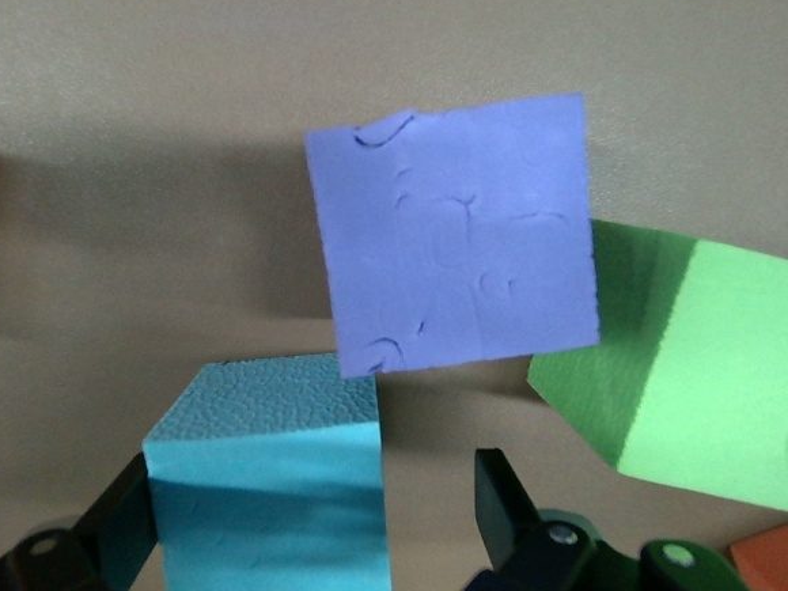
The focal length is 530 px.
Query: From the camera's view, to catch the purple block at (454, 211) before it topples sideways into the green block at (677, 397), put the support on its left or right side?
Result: right
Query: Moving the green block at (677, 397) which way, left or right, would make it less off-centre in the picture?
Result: left
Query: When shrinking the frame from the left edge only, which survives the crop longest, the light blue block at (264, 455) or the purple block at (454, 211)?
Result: the purple block
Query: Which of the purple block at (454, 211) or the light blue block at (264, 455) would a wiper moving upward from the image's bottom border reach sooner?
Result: the light blue block
